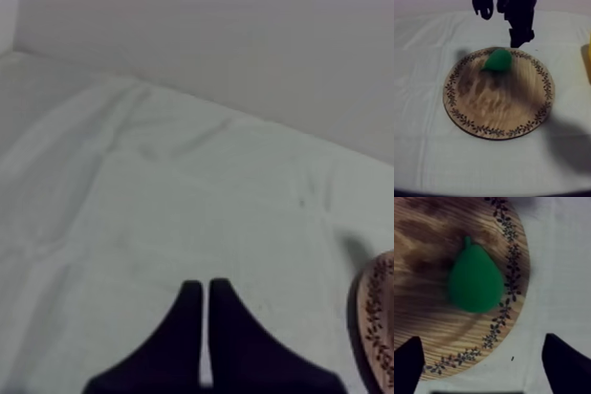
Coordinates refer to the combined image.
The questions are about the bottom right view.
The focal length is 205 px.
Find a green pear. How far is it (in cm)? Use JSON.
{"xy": [476, 281], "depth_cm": 20.8}
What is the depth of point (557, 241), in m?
0.281
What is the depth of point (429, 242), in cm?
23.6
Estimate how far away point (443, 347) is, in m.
0.265
